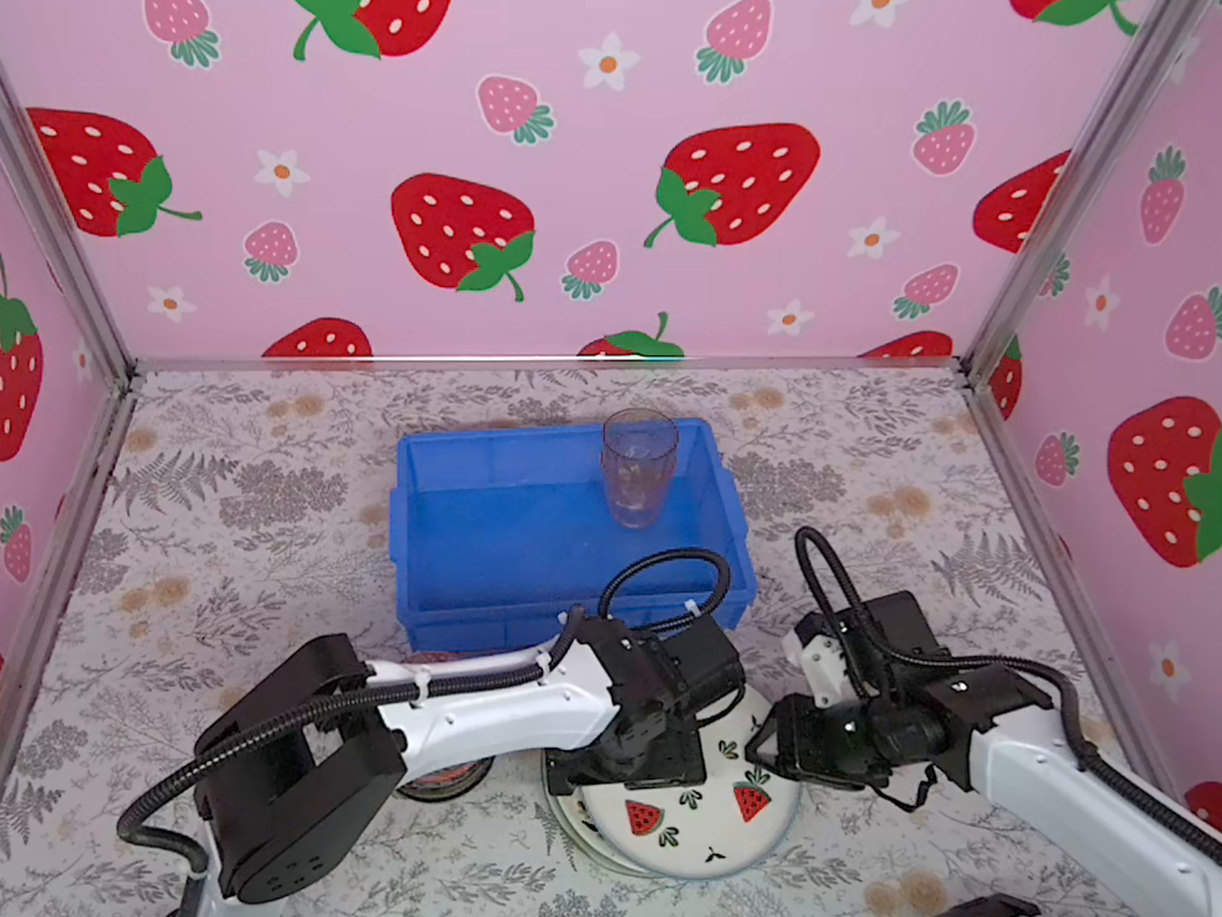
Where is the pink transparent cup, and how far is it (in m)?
(640, 444), 1.048 m
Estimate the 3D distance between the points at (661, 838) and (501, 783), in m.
0.161
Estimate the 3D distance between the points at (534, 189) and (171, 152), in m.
0.422
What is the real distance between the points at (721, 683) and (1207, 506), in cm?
55.5
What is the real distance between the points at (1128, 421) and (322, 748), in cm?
93.0
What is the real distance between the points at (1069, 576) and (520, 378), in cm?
71.8
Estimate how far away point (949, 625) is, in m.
0.992
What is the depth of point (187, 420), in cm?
118.3
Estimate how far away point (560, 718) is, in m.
0.580
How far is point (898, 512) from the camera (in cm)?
109.0
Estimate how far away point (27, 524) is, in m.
1.052
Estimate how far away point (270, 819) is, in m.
0.476
